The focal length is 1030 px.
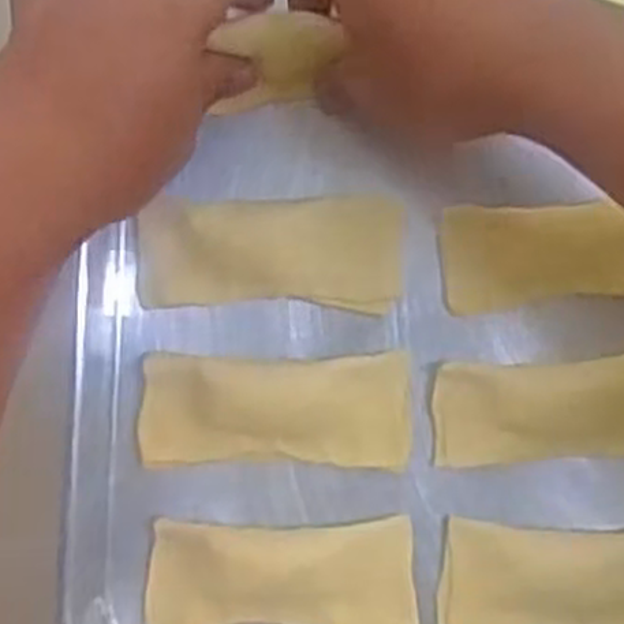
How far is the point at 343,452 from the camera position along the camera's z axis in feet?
1.442

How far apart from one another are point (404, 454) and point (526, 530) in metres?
0.058

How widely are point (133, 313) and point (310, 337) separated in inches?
3.05

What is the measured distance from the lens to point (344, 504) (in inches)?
17.52

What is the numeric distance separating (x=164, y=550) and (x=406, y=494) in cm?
10.2

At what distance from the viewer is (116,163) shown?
360mm

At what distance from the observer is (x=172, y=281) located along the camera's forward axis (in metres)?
0.442

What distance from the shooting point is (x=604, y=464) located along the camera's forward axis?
43.7 centimetres

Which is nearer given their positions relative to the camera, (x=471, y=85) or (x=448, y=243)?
(x=471, y=85)

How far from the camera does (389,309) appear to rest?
1.448 feet

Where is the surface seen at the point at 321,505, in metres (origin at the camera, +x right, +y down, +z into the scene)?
(0.004, 0.081, 0.446)

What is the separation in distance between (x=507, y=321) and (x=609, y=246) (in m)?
0.062

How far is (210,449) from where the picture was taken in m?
0.442

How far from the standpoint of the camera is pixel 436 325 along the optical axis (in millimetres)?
445

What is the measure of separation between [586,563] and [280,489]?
0.129 metres

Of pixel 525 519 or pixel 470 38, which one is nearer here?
pixel 470 38

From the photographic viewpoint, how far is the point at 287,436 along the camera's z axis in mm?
440

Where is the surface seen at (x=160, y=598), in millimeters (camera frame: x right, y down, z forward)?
(-62, 116, 437)

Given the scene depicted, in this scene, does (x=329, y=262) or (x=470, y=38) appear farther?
(x=329, y=262)

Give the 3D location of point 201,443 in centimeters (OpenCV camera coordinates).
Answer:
(-4.6, 5.4, 44.1)

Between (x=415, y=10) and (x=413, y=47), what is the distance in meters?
0.012
